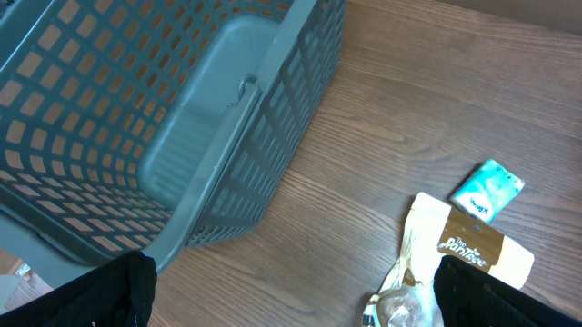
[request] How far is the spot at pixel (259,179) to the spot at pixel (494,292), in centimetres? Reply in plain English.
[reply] About 26.7 cm.
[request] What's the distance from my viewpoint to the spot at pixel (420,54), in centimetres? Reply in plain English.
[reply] Maybe 48.1 cm.
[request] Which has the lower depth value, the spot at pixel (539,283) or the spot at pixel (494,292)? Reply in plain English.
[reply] Going with the spot at pixel (494,292).
